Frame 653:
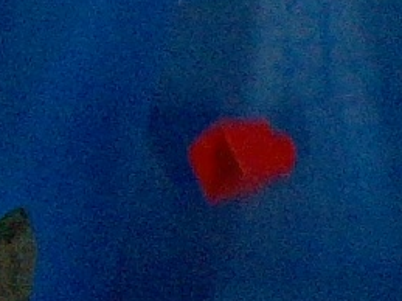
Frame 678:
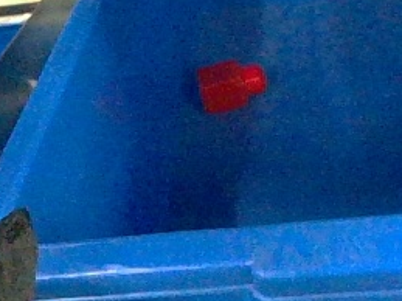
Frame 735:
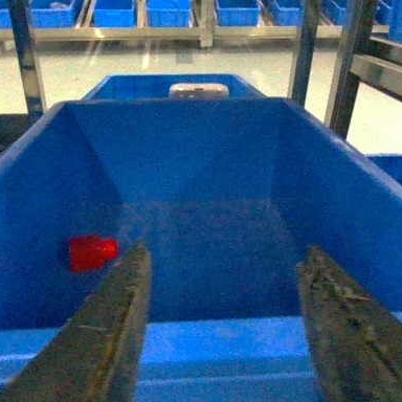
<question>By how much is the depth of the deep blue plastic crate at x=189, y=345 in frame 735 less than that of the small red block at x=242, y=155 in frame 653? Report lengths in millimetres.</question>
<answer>181</answer>
